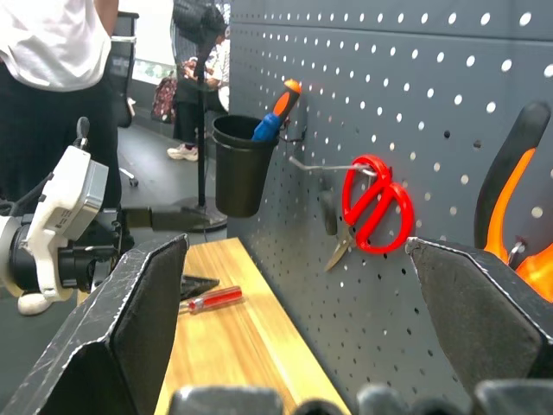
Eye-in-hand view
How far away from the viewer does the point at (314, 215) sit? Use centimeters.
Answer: 42.2 cm.
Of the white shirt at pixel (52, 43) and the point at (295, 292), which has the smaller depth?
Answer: The point at (295, 292).
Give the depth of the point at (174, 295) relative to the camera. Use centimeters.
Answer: 8.9 cm.
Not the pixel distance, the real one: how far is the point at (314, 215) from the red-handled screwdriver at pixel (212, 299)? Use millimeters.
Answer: 215 mm.
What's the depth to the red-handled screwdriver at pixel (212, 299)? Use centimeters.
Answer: 51.8 cm.
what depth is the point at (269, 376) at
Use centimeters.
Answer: 42.0 cm.
